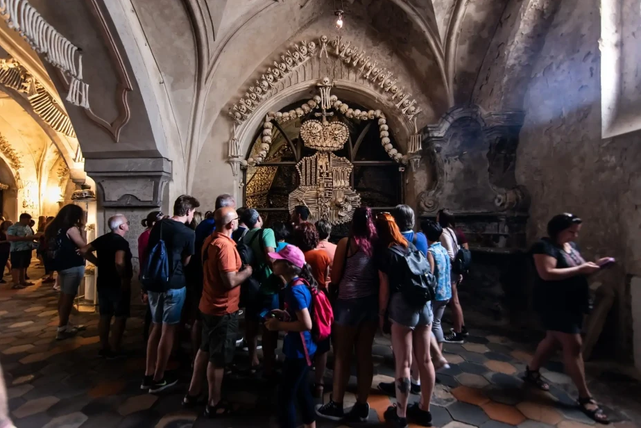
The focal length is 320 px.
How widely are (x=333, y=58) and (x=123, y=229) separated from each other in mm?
4082

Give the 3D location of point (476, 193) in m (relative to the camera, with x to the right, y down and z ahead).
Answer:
(2.25, -0.29, 4.62)

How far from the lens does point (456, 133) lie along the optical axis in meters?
4.73

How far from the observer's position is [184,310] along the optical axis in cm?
305

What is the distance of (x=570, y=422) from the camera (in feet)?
7.16

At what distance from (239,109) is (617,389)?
5394 mm

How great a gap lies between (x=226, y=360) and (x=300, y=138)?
13.4 ft

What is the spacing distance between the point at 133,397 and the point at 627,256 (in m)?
4.36

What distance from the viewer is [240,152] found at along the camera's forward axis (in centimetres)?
512

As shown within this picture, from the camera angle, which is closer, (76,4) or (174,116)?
(76,4)

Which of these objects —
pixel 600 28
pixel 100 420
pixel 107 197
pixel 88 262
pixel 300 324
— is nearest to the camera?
pixel 300 324

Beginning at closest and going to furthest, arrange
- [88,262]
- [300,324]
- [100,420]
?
[300,324] → [100,420] → [88,262]

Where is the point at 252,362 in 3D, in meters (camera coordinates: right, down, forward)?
(-0.61, 1.33, 2.88)

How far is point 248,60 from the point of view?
5.07 meters

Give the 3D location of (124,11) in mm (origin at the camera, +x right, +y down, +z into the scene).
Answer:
(-2210, -2279, 3617)

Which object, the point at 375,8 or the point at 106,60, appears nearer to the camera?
the point at 106,60

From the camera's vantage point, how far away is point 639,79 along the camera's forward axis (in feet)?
10.0

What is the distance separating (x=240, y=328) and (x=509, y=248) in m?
3.52

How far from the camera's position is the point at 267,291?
256cm

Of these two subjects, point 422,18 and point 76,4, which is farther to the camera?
point 422,18

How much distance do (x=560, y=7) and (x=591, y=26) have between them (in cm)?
64

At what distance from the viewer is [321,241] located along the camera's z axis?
2584 mm

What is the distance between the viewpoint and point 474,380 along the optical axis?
2.72 m
